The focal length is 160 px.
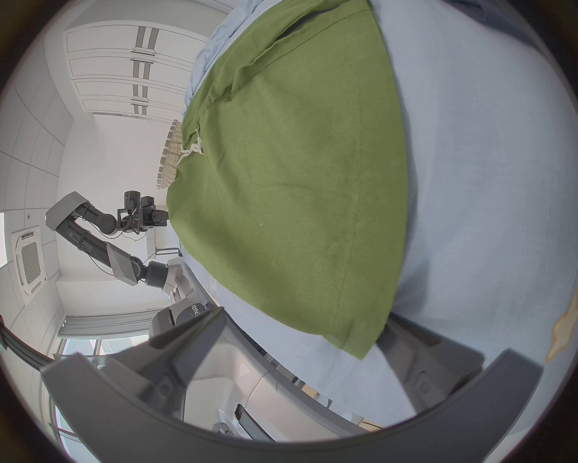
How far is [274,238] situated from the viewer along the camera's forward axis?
11.2 centimetres

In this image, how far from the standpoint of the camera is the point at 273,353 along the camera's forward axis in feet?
0.411

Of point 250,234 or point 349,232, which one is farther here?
point 250,234

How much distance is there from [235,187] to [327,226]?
110mm

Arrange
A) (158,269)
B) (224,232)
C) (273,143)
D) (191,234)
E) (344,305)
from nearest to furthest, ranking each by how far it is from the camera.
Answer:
(344,305) → (273,143) → (224,232) → (191,234) → (158,269)

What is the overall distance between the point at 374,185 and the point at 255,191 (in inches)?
3.69

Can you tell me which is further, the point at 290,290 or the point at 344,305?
the point at 290,290

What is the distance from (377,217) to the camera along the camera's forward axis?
2.41 inches

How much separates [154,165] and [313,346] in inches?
130.60

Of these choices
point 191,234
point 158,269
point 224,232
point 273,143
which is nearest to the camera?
point 273,143

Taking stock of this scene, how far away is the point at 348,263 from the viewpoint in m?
0.073

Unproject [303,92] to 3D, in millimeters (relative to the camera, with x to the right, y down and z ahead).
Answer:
(11, -100, 89)

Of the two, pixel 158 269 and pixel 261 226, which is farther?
pixel 158 269

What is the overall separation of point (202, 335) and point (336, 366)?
3.38 inches

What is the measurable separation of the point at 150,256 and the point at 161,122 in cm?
240.4

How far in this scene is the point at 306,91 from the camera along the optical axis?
0.087m

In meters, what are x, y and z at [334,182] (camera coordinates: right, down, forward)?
(0.024, -0.025, 0.077)

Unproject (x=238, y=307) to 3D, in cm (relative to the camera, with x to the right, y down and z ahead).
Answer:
(-5.6, 8.6, 16.1)

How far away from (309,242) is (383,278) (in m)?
0.045

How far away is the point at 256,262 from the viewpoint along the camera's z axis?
0.368 ft

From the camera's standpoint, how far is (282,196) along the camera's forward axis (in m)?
0.106

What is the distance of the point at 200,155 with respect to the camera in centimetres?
26.7

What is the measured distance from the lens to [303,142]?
3.59 inches
